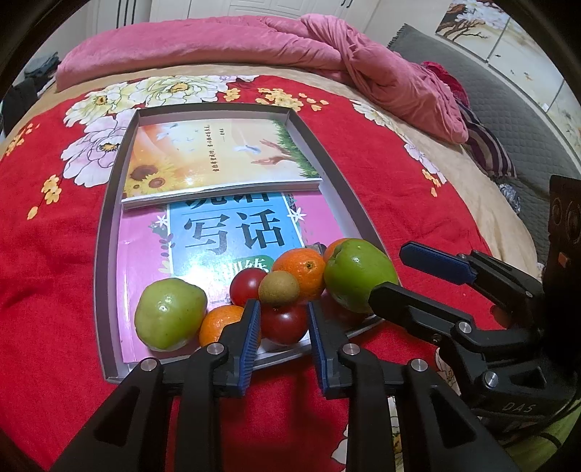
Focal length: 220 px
### If this photo were mirrored horizontally, which would appear on the right, the kiwi or the green fruit at x=170, y=312?
the green fruit

### If the robot grabbed the kiwi when it meant to grab the green fruit at x=170, y=312, did it err to the left or right?
right

